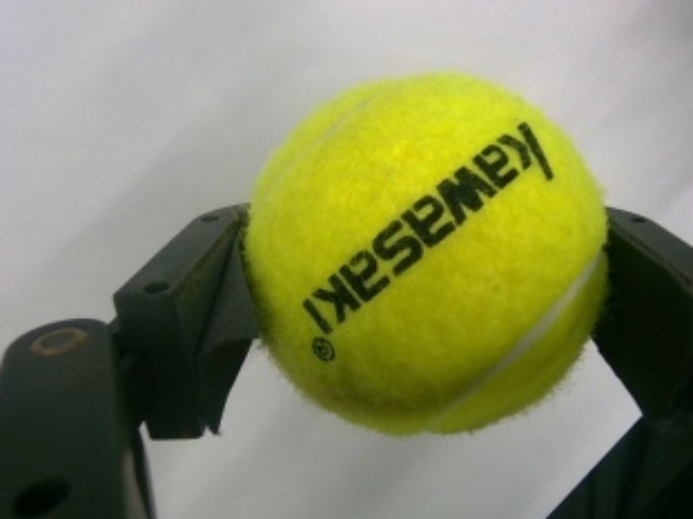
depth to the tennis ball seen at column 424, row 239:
0.07 m
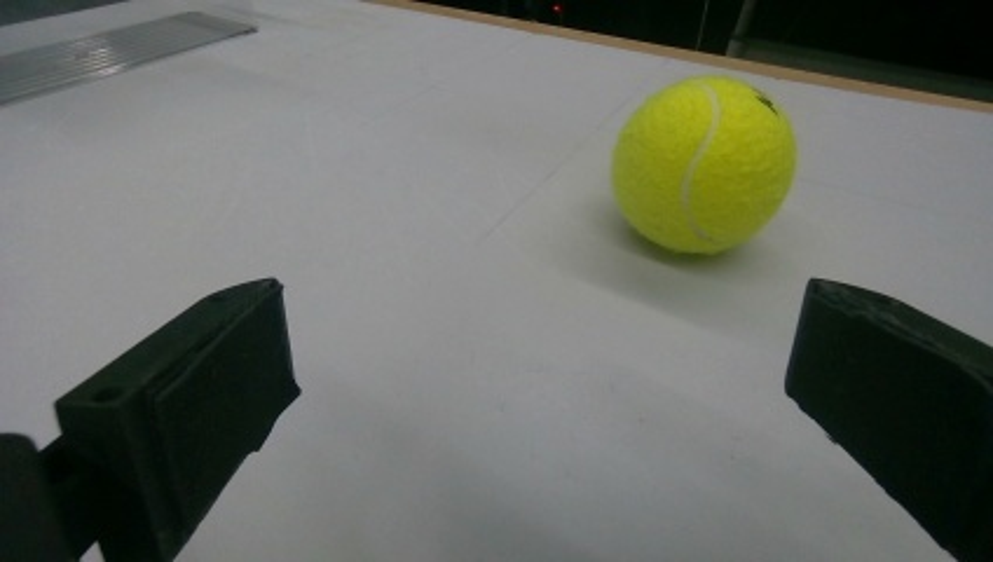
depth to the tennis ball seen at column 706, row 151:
0.17 m
